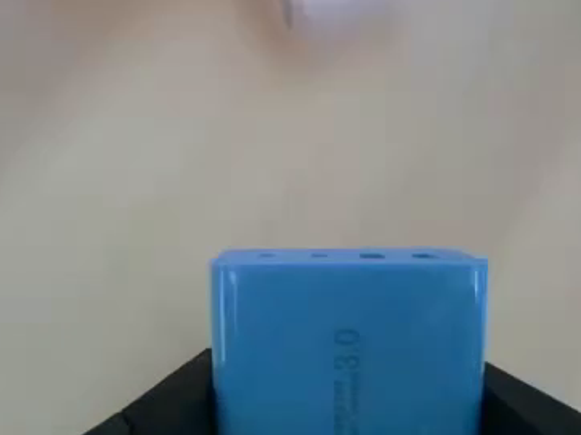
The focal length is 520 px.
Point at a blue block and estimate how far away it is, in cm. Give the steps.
Position in the image: (349, 334)
Edge pixels: (217, 407), (479, 407)
Span in the image = 479 - 217 = 262 px
Actual span ≈ 4.3 cm
Distance from the camera = focal length × actual span / span in the image = 520 × 4.3 / 262 = 8.5 cm
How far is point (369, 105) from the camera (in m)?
0.185
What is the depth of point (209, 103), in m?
0.176
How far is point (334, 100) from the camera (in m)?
0.183
